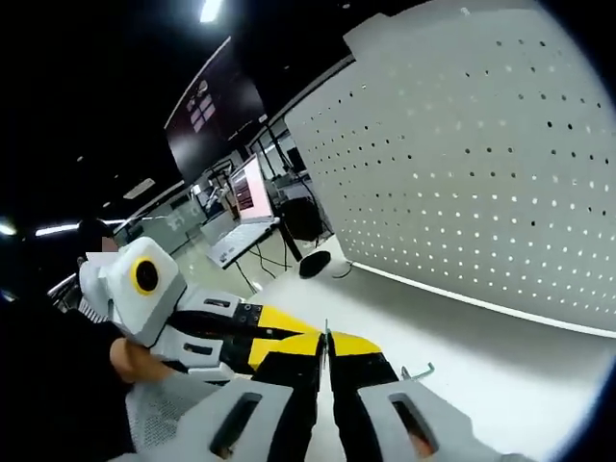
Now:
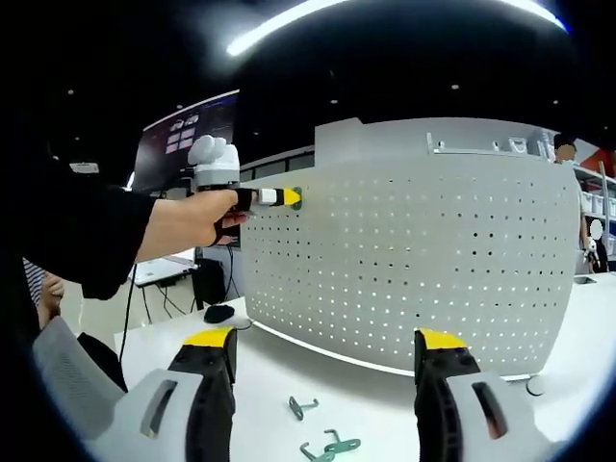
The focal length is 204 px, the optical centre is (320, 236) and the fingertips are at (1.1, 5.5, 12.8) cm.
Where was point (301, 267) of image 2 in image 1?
[380, 192]
